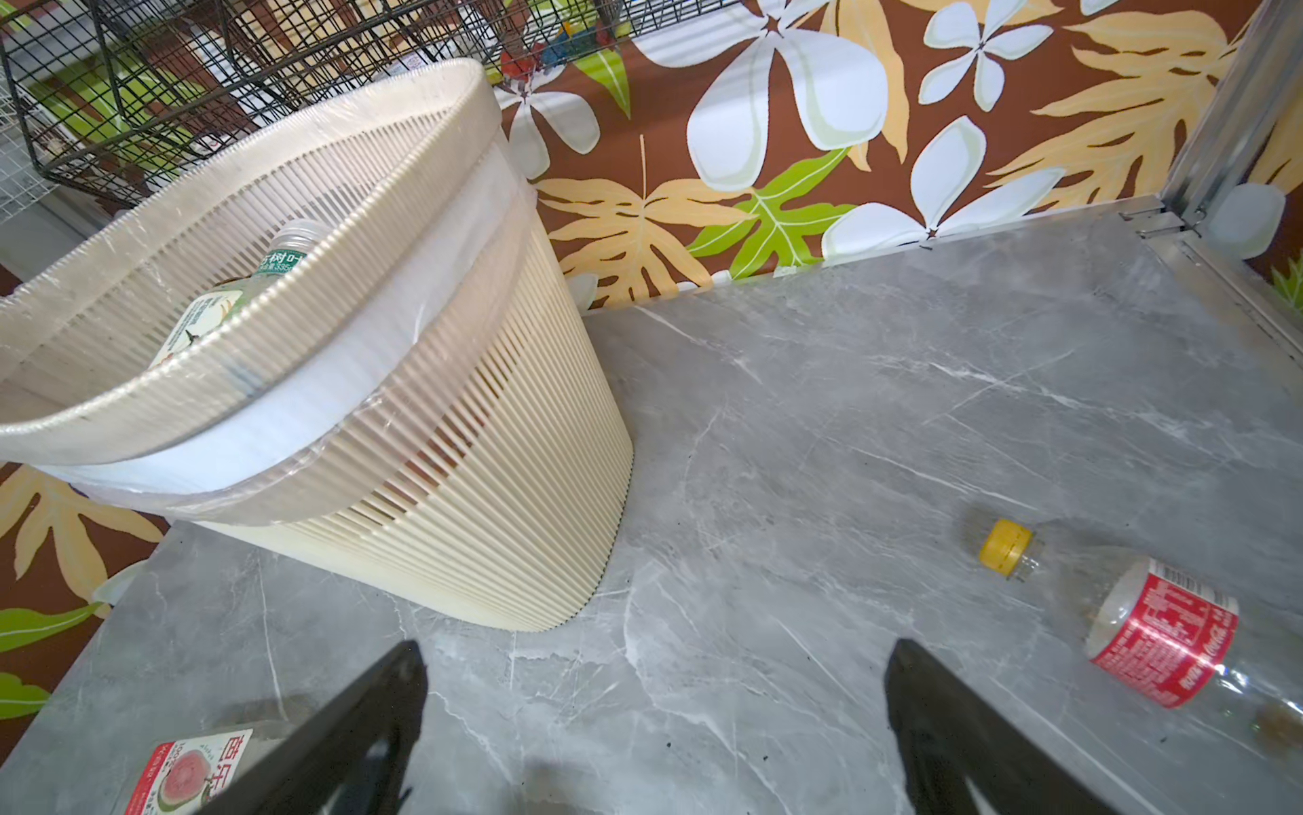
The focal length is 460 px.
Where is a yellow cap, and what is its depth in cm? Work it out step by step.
Position in the image: (1006, 541)
Opposite edges: (992, 569), (1017, 524)
Span in the image = sqrt((1017 - 992)**2 + (569 - 524)**2) = 51 px
True span ~ 2.9 cm
Distance from the camera = focal length * true span / span in the image = 460 * 2.9 / 51 = 26.2 cm
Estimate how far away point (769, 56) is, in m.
0.403
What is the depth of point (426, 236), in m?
0.179
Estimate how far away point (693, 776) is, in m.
0.284
